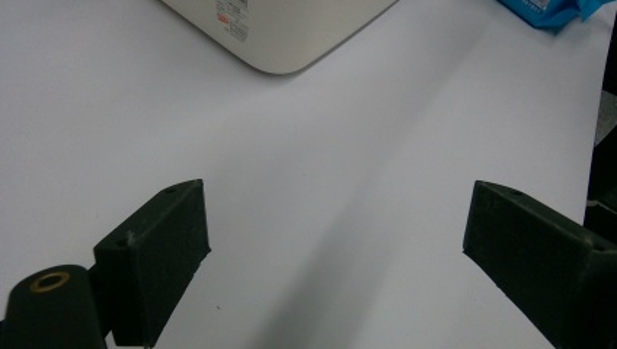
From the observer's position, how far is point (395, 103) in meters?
0.25

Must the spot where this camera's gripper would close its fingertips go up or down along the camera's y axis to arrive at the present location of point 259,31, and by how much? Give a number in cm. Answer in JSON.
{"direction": "up", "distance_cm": 9.4}

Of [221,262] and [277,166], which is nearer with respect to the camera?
[221,262]

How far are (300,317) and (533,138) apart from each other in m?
0.24

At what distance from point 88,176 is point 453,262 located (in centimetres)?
21.8

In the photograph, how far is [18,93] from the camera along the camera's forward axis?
190 mm

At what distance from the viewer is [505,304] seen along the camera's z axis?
0.608 feet

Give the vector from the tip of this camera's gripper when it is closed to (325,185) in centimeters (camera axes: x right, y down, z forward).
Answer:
(0.1, -0.1, 8.7)

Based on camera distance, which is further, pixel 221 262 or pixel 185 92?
pixel 185 92

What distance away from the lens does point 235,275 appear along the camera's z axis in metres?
0.16

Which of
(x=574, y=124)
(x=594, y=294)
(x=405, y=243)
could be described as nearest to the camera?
(x=594, y=294)

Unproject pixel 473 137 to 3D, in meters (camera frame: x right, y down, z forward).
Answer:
(0.131, -0.030, 0.249)

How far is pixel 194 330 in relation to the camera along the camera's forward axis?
0.15 m

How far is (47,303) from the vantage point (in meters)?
0.06

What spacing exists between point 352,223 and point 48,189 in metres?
0.17

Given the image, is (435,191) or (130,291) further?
(435,191)

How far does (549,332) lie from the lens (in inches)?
2.74

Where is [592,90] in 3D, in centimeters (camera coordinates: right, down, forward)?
(28.7, -8.5, 31.6)

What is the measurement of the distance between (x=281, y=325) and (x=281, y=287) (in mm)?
18

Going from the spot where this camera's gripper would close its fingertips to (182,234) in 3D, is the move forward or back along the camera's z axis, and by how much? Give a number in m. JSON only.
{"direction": "back", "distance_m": 0.033}

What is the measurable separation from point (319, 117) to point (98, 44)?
164mm

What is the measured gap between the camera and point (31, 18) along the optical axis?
0.22 meters

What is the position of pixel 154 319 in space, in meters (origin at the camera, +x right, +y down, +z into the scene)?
(-0.034, 0.032, 0.070)

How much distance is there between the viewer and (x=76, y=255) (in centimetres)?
15.4

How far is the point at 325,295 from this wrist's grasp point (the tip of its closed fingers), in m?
0.08

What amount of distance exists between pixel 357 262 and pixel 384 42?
20.5 cm

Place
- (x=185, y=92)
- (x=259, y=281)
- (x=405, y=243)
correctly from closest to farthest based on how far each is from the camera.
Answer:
1. (x=259, y=281)
2. (x=405, y=243)
3. (x=185, y=92)
